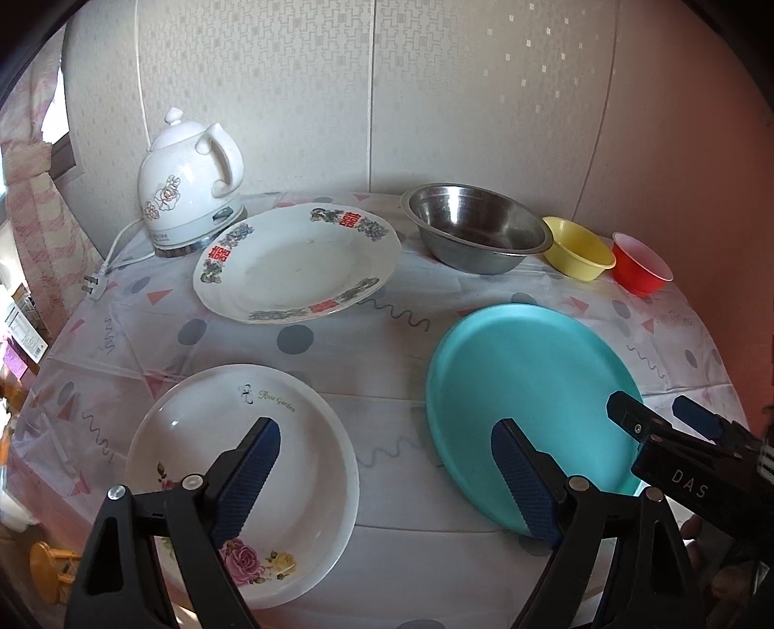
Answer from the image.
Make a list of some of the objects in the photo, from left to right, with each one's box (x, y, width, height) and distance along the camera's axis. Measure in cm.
white floral round plate: [126, 364, 233, 245]; 13.9 cm
white ceramic electric kettle: [138, 107, 106, 148]; 25.8 cm
white floral round plate: [194, 203, 207, 121]; 29.5 cm
stainless steel bowl: [401, 183, 152, 91]; 35.5 cm
turquoise round tray: [426, 304, 215, 231]; 22.3 cm
yellow plastic bowl: [543, 217, 73, 64]; 34.9 cm

